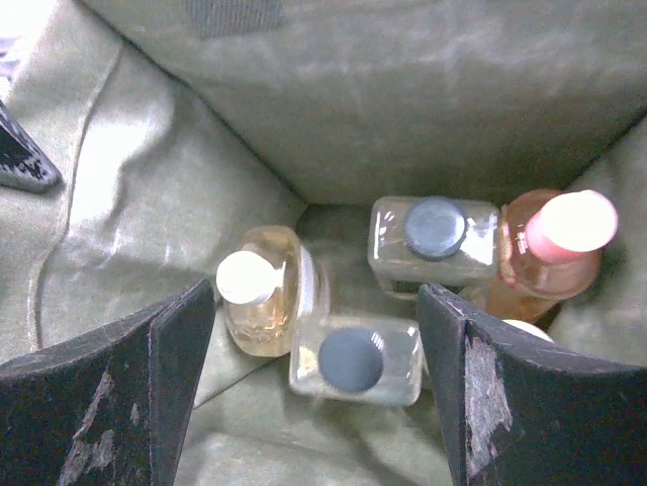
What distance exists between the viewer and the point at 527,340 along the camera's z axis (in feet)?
0.29

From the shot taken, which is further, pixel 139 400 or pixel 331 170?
pixel 331 170

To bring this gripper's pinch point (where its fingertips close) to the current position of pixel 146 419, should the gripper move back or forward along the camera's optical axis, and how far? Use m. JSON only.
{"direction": "back", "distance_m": 0.061}

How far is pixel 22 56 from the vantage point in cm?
14.5

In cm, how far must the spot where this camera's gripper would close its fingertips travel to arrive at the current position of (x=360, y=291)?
24.5

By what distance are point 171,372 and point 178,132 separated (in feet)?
0.48

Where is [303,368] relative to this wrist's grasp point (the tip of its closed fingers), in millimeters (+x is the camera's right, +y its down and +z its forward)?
(-12, 55, 74)

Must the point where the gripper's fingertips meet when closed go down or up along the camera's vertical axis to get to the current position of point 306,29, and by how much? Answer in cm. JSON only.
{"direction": "up", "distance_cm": 10.9}

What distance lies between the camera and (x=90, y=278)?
0.586ft

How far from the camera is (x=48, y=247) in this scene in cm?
15.8

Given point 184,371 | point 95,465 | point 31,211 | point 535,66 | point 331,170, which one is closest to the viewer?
point 95,465

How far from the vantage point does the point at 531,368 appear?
70 mm

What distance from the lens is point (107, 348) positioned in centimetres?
7.7

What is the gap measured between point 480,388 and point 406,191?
268 millimetres

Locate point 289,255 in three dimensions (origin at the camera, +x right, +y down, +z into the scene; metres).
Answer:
(-0.027, 0.010, 0.264)

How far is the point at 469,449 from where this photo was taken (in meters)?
0.10

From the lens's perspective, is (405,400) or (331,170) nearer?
(405,400)

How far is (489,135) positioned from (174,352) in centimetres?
21.7

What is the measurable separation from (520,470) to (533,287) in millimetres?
158

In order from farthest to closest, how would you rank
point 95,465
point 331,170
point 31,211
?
1. point 331,170
2. point 31,211
3. point 95,465

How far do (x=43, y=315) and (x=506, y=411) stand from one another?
0.577 ft

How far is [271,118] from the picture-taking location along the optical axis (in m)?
0.25

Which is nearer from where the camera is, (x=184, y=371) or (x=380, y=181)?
(x=184, y=371)

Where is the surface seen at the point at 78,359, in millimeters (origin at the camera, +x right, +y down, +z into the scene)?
(-44, 21, 68)

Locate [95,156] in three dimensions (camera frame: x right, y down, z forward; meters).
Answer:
(-0.102, -0.036, 0.171)

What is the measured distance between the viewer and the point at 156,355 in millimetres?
93

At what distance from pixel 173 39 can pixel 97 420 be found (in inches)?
6.53
